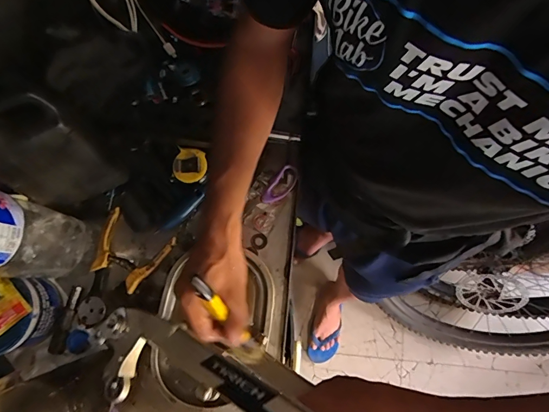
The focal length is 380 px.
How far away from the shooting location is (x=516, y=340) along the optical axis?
3.910 feet

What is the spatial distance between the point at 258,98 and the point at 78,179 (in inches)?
10.65

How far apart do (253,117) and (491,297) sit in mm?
947

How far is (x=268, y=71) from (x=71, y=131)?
0.243 m

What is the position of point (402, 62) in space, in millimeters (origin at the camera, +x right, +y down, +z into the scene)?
(85, -95, 247)

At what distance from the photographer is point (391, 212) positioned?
0.443 m

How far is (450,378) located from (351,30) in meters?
1.339

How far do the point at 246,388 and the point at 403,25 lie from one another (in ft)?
0.964

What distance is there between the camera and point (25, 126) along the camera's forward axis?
42.1cm

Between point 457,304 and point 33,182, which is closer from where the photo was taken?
point 33,182

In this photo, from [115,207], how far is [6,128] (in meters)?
0.182

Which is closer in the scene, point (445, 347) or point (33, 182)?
point (33, 182)

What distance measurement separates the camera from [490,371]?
50.64 inches

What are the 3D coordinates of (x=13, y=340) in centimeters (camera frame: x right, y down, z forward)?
(-31.7, 16.4, 45.7)

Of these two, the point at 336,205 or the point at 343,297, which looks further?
the point at 343,297

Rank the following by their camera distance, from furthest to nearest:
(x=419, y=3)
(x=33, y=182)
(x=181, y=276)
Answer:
1. (x=33, y=182)
2. (x=181, y=276)
3. (x=419, y=3)

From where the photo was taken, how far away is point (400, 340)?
132.8 cm

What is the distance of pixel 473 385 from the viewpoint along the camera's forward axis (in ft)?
4.088

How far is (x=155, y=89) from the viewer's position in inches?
21.54

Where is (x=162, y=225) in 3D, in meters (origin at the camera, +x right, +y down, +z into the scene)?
(-0.164, 0.029, 0.548)

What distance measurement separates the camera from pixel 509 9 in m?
0.189

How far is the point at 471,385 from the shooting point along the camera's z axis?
1251 millimetres

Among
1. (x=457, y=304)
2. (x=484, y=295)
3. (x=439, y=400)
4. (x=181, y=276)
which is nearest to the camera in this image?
(x=439, y=400)
